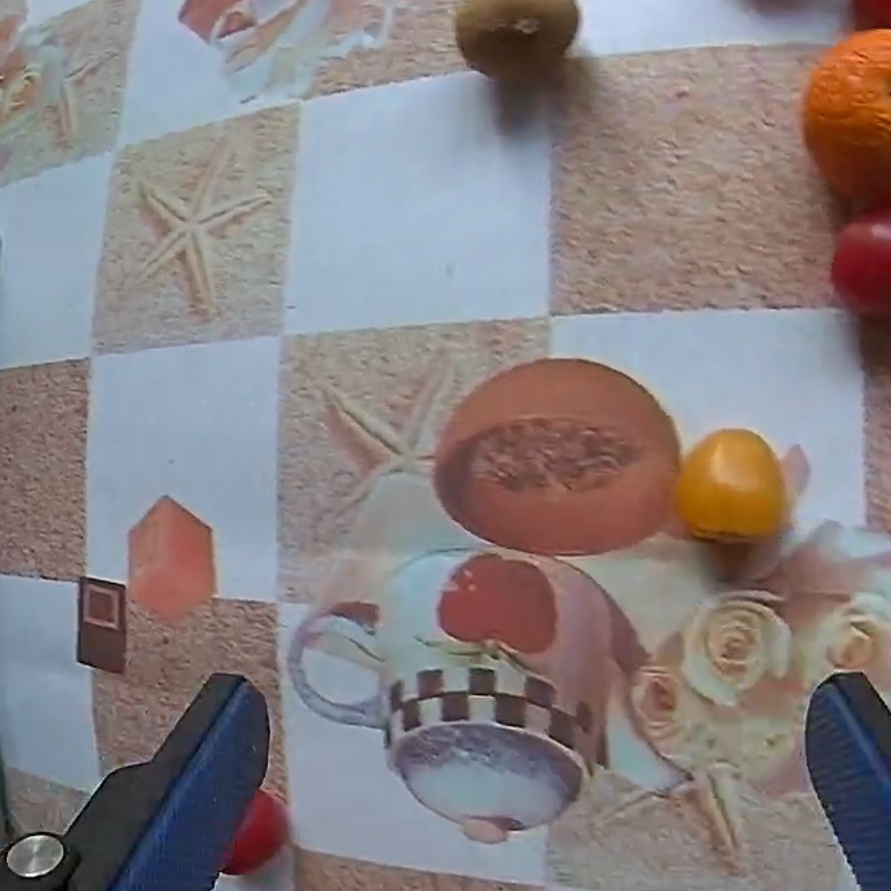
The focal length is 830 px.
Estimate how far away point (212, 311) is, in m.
0.20
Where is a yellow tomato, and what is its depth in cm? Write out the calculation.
Position in the image: (730, 484)
Opposite edges: (731, 429), (731, 540)
Size in pixels = 540 - 429 = 111 px
Real size ~ 2.1 cm
Distance = focal length * real size / size in pixels = 830 * 2.1 / 111 = 15.7 cm
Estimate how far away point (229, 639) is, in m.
0.19
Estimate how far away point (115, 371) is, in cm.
20.4
